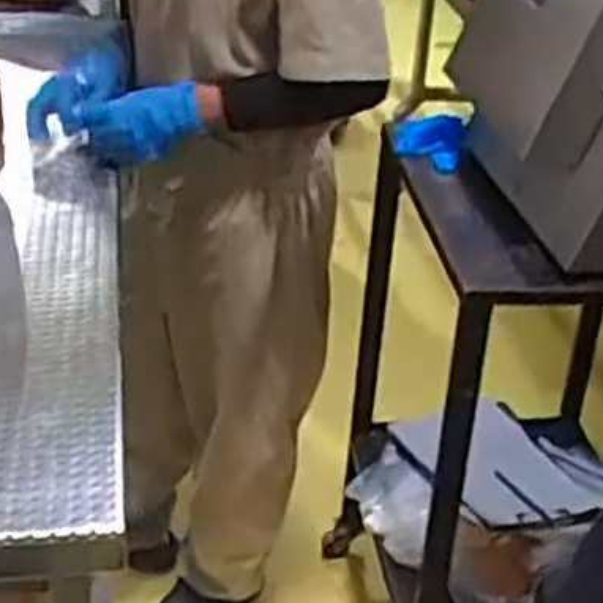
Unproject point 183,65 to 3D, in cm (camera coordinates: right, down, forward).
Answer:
(-14.6, -29.4, 139.9)

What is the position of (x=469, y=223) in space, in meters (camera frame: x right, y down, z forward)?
(0.203, -0.094, 1.344)

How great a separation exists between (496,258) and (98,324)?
47.0 cm

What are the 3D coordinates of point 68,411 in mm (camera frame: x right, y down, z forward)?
(-189, 89, 921)

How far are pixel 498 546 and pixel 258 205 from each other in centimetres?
56.6

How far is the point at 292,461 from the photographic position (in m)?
1.85

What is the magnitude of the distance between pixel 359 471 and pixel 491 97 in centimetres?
68.1

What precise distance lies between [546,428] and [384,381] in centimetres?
28.1

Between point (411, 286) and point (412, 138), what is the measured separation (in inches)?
12.32

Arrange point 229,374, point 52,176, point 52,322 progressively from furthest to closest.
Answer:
1. point 229,374
2. point 52,176
3. point 52,322

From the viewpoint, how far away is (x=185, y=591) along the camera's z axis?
5.830ft

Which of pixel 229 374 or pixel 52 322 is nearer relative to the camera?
pixel 52 322

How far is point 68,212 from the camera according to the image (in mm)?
1270

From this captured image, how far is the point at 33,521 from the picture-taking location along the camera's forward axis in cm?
81.4

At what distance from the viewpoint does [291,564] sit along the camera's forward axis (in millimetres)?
1913

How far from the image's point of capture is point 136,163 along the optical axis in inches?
55.06

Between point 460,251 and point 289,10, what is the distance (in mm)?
337

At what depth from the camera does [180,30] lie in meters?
1.34

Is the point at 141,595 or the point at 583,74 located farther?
the point at 141,595

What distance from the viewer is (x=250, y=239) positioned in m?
1.49

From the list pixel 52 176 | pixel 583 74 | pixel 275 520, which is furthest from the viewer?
pixel 275 520

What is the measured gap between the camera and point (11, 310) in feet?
3.64

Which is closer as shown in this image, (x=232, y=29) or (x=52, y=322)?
(x=52, y=322)
